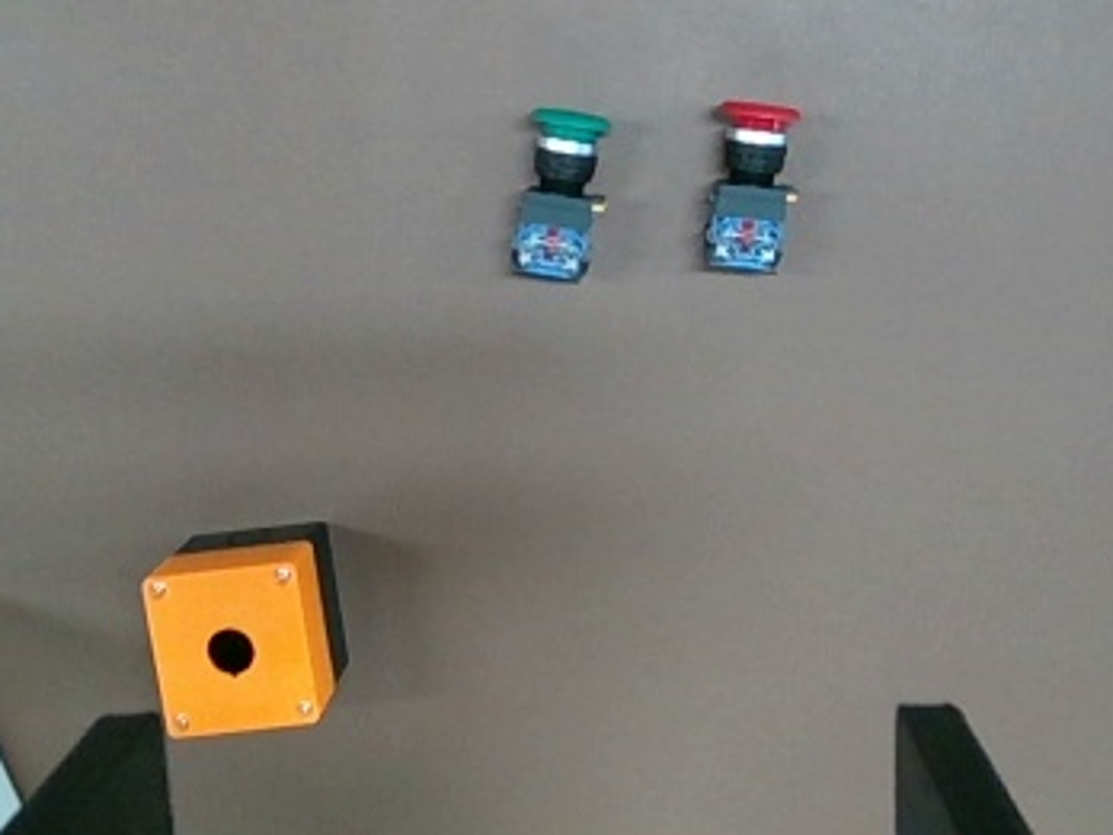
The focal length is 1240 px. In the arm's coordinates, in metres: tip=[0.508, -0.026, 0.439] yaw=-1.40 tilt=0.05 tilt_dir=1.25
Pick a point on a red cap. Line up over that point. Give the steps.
Red cap: at (753, 116)
Going straight down, the gripper lands at: (620, 316)
Offset right in the image ≈ 0.062 m
Offset up in the image ≈ 0.095 m
Image right, in the arm's axes = (cos(yaw), sin(yaw)) = (cos(-1.40), sin(-1.40)) = (0.170, -0.985)
Image up, in the arm's axes = (-sin(yaw), cos(yaw)) = (0.985, 0.170)
Move = offset right × image right + offset up × image up = 0.062 × (0.170, -0.985) + 0.095 × (0.985, 0.170) = (0.104, -0.045) m
New position = tip + move = (0.508, -0.026) + (0.104, -0.045) = (0.612, -0.071) m
Distance to move = √(0.104² + (-0.045)²) = 0.113 m
Lined up already (within 0.02 m)? 0.113 ≥ 0.02, so no
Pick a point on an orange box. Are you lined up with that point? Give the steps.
Orange box: at (241, 609)
Going straight down, the gripper lands at: (620, 316)
Offset right in the image ≈ -0.173 m
Offset up in the image ≈ -0.126 m
Image right, in the arm's axes = (cos(yaw), sin(yaw)) = (cos(-1.40), sin(-1.40)) = (0.170, -0.985)
Image up, in the arm's axes = (-sin(yaw), cos(yaw)) = (0.985, 0.170)
Move = offset right × image right + offset up × image up = -0.173 × (0.170, -0.985) + (-0.126) × (0.985, 0.170) = (-0.154, 0.149) m
New position = tip + move = (0.508, -0.026) + (-0.154, 0.149) = (0.354, 0.123) m
Distance to move = √((-0.154)² + 0.149²) = 0.214 m
Lined up (within 0.02 m)? 0.214 ≥ 0.02, so no
